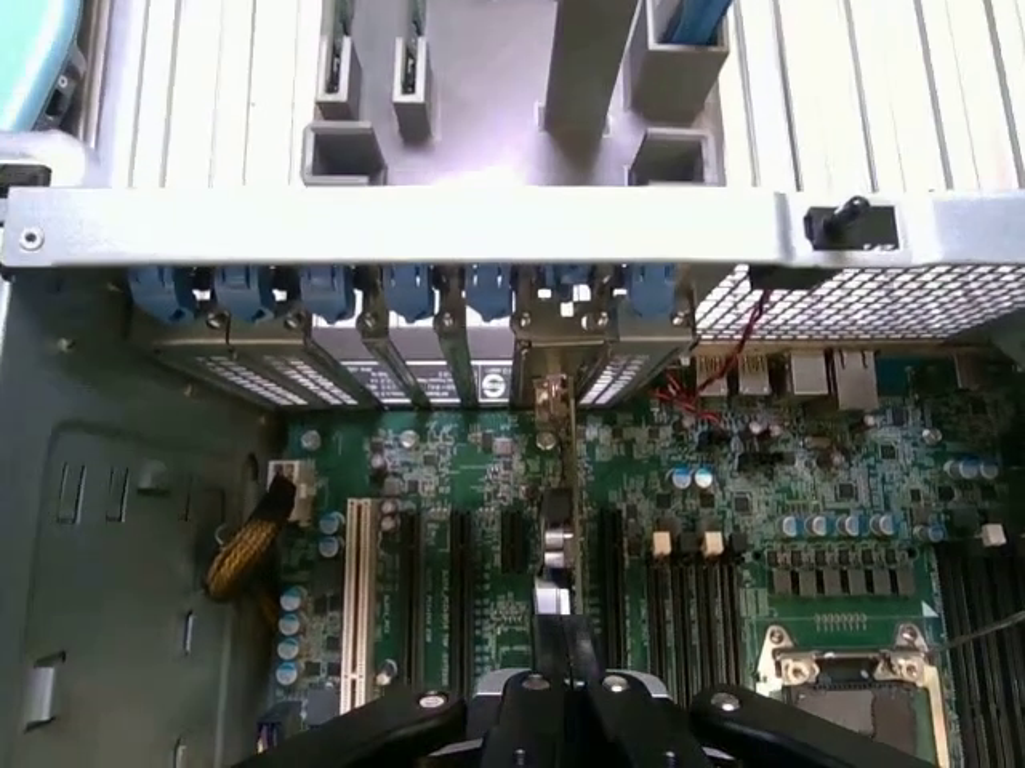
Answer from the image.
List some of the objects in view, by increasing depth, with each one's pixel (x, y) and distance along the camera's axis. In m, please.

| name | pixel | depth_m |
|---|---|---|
| blue plastic clip | [245, 292] | 0.155 |
| blue plastic clip | [167, 295] | 0.156 |
| blue plastic clip | [327, 292] | 0.156 |
| blue plastic clip | [407, 288] | 0.156 |
| blue plastic clip | [487, 287] | 0.157 |
| blue plastic clip | [651, 288] | 0.159 |
| light blue round object | [285, 674] | 0.247 |
| green motherboard | [719, 541] | 0.249 |
| light blue round object | [289, 648] | 0.249 |
| light blue round object | [289, 624] | 0.251 |
| light blue round object | [292, 599] | 0.254 |
| light blue round object | [329, 524] | 0.260 |
| light blue round object | [883, 525] | 0.260 |
| light blue round object | [851, 527] | 0.260 |
| light blue round object | [817, 525] | 0.261 |
| light blue round object | [703, 477] | 0.263 |
| light blue round object | [681, 479] | 0.264 |
| red wire | [675, 394] | 0.271 |
| light blue round object | [988, 471] | 0.273 |

